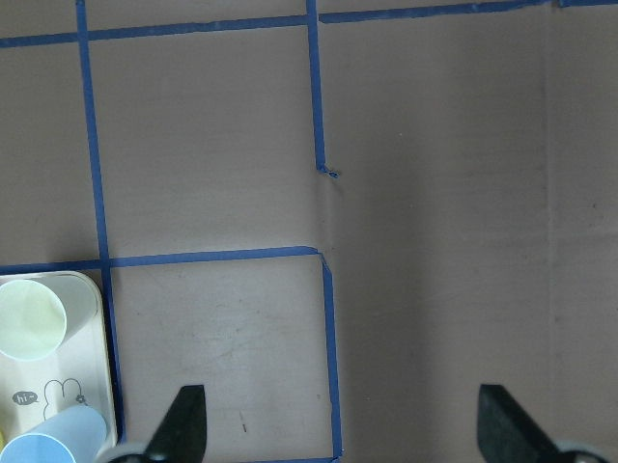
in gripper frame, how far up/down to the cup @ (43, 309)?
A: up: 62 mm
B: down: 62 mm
B

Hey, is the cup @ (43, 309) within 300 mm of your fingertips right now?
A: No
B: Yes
A

